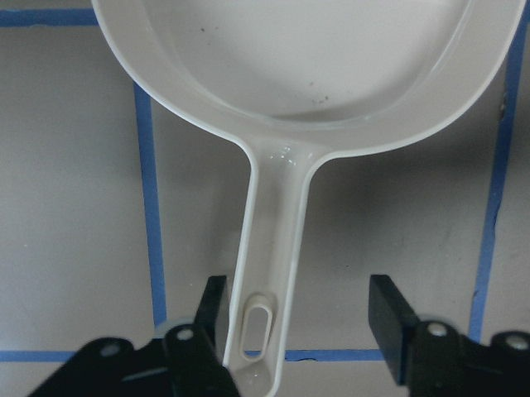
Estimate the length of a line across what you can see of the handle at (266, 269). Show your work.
Actual size ≈ 3.1 cm
Edges: (237, 266), (296, 273)
Apparent size = √((296 - 237)² + (273 - 266)²) = 59 px
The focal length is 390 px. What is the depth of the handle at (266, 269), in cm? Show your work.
Distance = focal length × actual size / apparent size = 390 × 3.1 / 59 = 20.5 cm
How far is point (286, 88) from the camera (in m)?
0.246
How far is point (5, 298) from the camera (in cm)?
28.0
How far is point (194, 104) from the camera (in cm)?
21.2
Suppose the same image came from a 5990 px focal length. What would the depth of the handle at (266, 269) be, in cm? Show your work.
Distance = focal length × actual size / apparent size = 5990 × 3.1 / 59 = 314.7 cm
